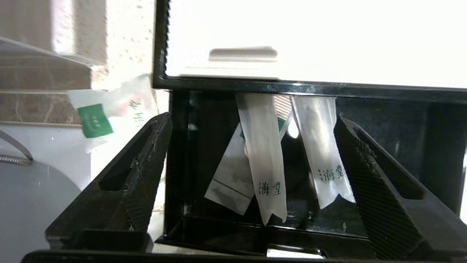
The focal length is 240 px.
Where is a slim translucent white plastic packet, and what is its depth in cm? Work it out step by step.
Position in the image: (255, 104)
Endpoints: (248, 159), (282, 154)
Span in pixels = √((282 - 248)² + (159 - 154)²) = 34 px
Real span ≈ 2.8 cm
Depth = focal length · real span / span in pixels = 240 · 2.8 / 34 = 19.8 cm
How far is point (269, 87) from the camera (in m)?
0.152
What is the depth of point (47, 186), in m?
0.562
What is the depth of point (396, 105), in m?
0.188
